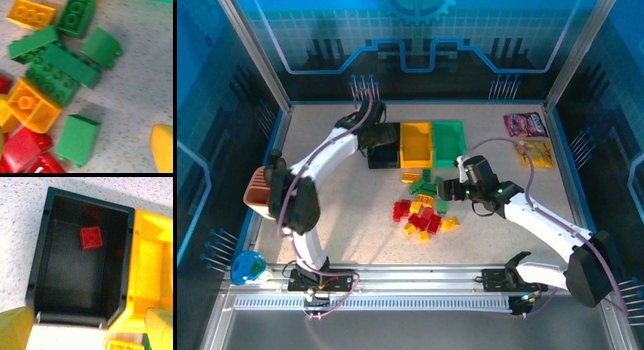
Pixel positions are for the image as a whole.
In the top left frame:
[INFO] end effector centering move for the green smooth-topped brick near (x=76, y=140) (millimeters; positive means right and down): 1, 72
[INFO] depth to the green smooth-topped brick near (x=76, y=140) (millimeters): 180
